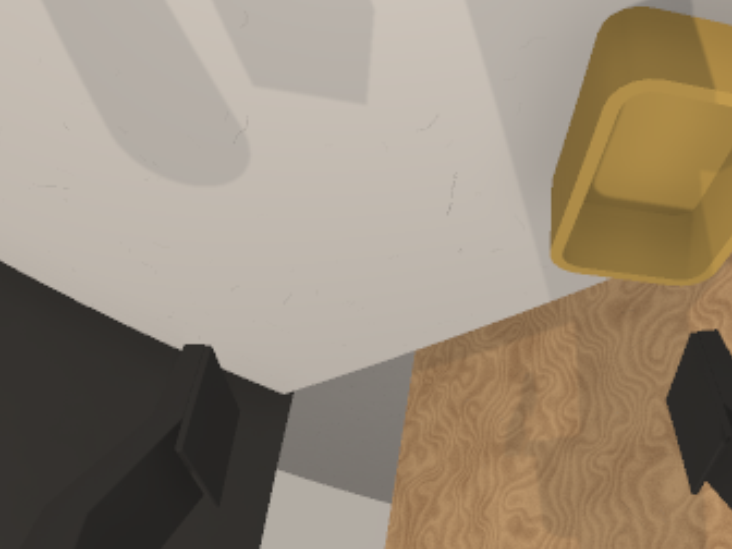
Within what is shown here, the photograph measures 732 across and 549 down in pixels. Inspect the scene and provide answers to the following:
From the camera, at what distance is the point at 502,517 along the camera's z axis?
616 mm

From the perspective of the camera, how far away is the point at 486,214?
1.164 feet

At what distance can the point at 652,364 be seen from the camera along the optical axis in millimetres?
543

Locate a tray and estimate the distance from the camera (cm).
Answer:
[674, 149], 27.5 cm

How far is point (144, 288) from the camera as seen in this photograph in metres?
0.541

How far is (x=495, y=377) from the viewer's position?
719 mm

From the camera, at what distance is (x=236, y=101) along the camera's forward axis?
31.3 cm

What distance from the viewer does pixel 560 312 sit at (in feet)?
2.215
